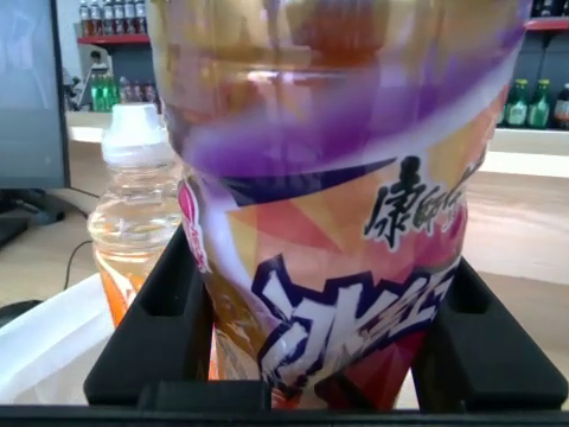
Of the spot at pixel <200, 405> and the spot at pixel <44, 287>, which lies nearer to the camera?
the spot at pixel <200, 405>
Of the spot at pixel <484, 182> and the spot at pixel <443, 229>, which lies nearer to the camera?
the spot at pixel <443, 229>
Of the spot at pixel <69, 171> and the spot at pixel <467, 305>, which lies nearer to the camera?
the spot at pixel <467, 305>
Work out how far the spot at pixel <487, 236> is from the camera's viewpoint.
49.4 cm
